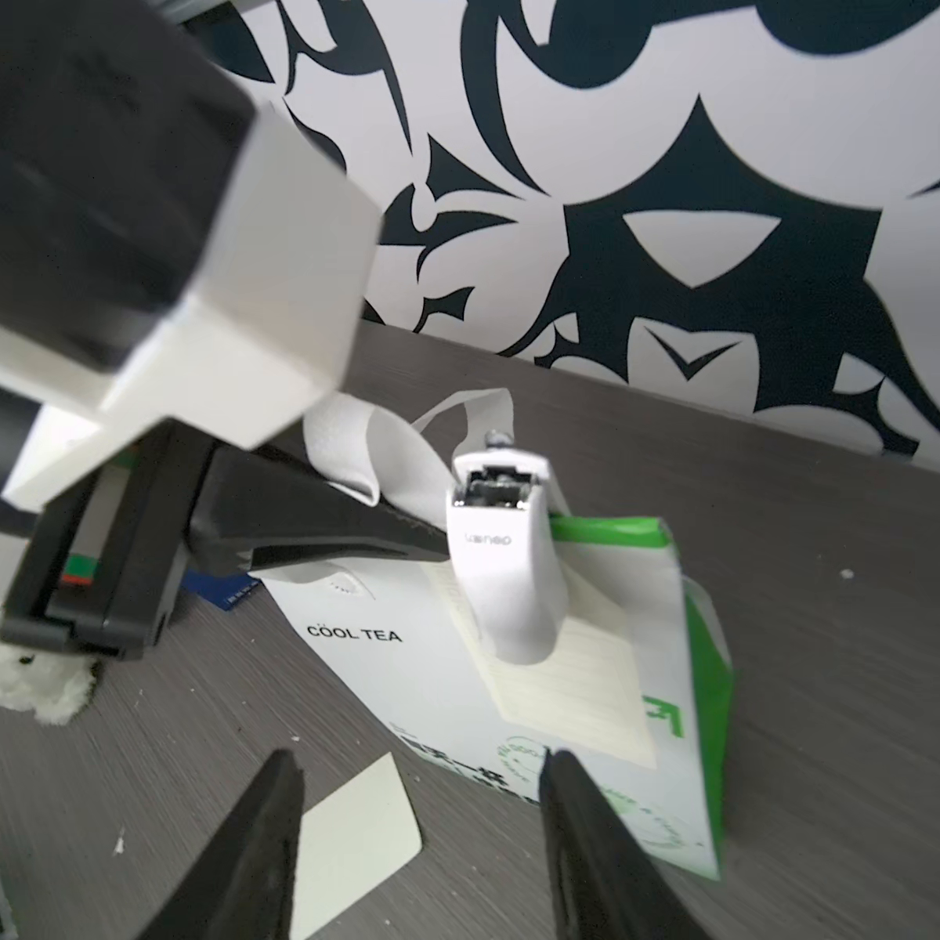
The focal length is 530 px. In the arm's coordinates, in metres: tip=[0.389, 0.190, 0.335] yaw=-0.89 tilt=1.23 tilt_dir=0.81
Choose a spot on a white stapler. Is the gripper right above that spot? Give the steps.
White stapler: at (505, 586)
Where the gripper would land: (624, 925)
Gap right in the image: about 0.012 m, ignoring height (the point only appears left of the landing spot because of the viewpoint)
Gap up in the image: about 0.038 m
Image right, in the arm's axes = (cos(yaw), sin(yaw)) = (cos(-0.89), sin(-0.89)) = (0.629, -0.777)
Image up, in the arm's axes = (-sin(yaw), cos(yaw)) = (0.777, 0.629)
Move = gap right * image right + gap up * image up = 0.012 * (0.629, -0.777) + 0.038 * (0.777, 0.629) = (0.037, 0.015) m
Target = tip + move = (0.389, 0.190) + (0.037, 0.015) = (0.426, 0.205) m
Length of the move = sqrt(0.037^2 + 0.015^2) = 0.040 m
Lined up (within 0.02 m)? 0.040 >= 0.02, so no
